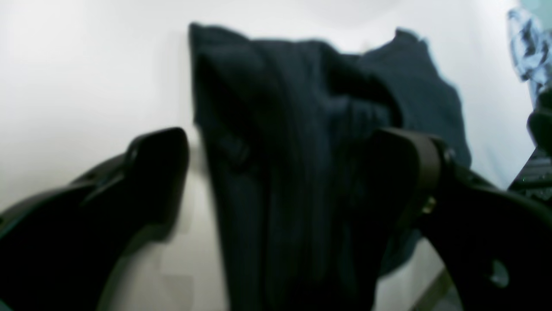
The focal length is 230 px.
Which one is deeper in the image, the spot at [379, 17] or the spot at [215, 217]? Use a full sentence. Given the spot at [215, 217] and the spot at [379, 17], the farther one from the lens is the spot at [379, 17].
Where along the depth axis is the spot at [48, 135], counting from the camera? Use a full sentence. The camera sees the spot at [48, 135] at a depth of 0.086 metres.
Give the depth of the spot at [74, 67] relative to the camera. Use a full sentence. From the lens, the spot at [74, 67] is about 0.093 metres away.
Let me know the depth of the spot at [52, 20]. Use a full sentence. From the viewpoint of this photo, the spot at [52, 20] is 0.091 metres away.
Report the depth value at the spot at [176, 280]. Use a full sentence. Looking through the camera, the spot at [176, 280] is about 0.103 metres away.
Report the depth value at the spot at [11, 49]. Use a full sentence. Along the camera's viewing axis, the spot at [11, 49] is 0.083 metres out.
